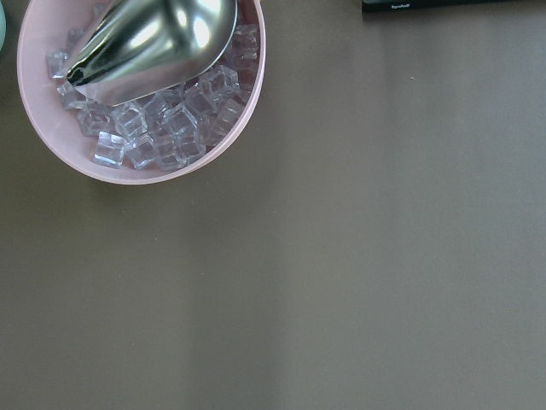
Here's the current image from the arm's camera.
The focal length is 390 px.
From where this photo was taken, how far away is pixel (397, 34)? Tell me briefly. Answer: About 361 mm from the camera.
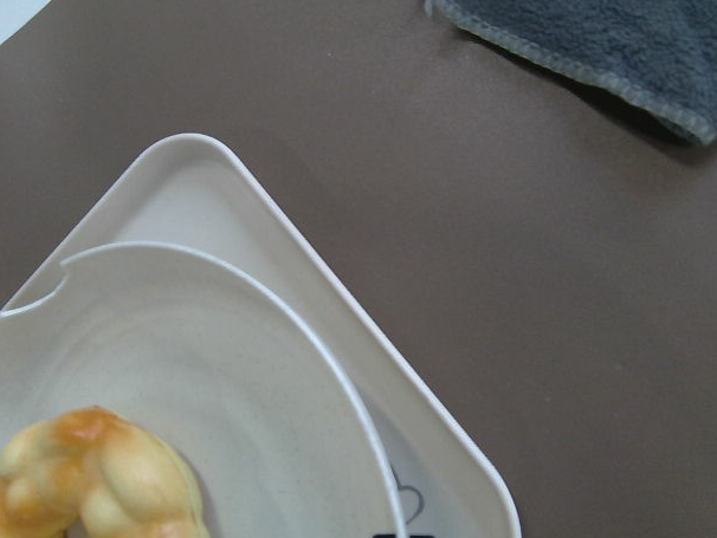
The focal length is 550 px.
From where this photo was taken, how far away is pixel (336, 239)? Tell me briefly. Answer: About 218 mm from the camera.
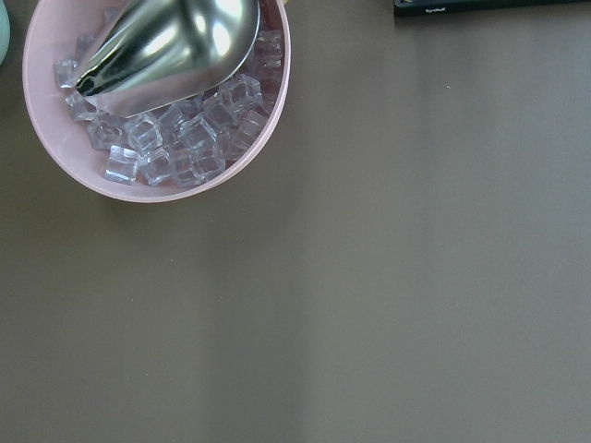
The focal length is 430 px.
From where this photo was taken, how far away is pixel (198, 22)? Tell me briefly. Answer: About 280 mm from the camera.
